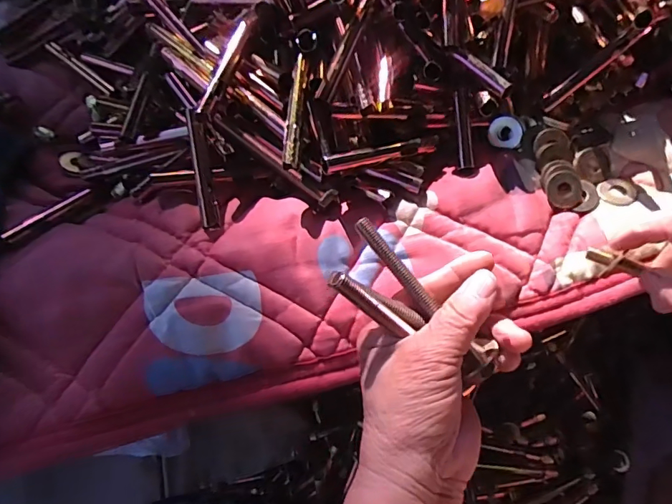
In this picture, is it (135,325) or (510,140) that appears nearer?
(135,325)

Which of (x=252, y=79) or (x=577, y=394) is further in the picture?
(x=577, y=394)

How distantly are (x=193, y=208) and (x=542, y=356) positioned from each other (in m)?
0.462

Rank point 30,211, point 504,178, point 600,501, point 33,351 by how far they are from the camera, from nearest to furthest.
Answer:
point 33,351 < point 504,178 < point 30,211 < point 600,501

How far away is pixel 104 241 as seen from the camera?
0.305m

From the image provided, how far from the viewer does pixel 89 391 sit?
0.868 ft

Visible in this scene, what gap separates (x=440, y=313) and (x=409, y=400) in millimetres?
45

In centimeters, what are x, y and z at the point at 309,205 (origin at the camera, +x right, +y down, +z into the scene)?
(-1.7, -3.1, 30.8)

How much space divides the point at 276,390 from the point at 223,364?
36mm

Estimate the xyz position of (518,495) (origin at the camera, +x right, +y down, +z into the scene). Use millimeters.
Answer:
(200, 267, 489)

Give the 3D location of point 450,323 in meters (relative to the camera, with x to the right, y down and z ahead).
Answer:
(0.056, 0.035, 0.221)

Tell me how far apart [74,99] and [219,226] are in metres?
0.213

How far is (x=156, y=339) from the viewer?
0.272 meters

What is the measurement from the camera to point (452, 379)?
21.5cm

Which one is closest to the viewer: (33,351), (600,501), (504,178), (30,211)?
(33,351)

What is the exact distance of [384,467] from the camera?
21.0 centimetres

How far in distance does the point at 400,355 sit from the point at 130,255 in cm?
18.4

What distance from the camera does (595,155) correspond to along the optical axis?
31.5cm

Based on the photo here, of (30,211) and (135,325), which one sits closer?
(135,325)

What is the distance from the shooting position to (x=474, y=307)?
22.2 cm

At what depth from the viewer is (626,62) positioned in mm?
320

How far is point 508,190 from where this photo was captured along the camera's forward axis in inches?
12.10

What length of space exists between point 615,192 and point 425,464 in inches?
9.09
